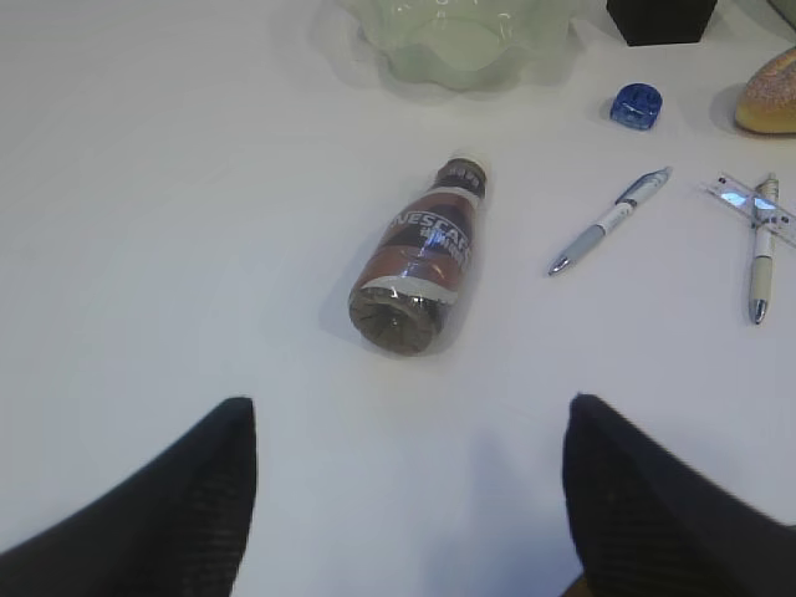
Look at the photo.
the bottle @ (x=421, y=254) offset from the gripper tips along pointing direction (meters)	0.229
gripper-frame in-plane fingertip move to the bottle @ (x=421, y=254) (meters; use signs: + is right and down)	0.009, 0.039
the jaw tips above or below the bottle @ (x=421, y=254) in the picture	below
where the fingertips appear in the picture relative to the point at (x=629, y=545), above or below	above
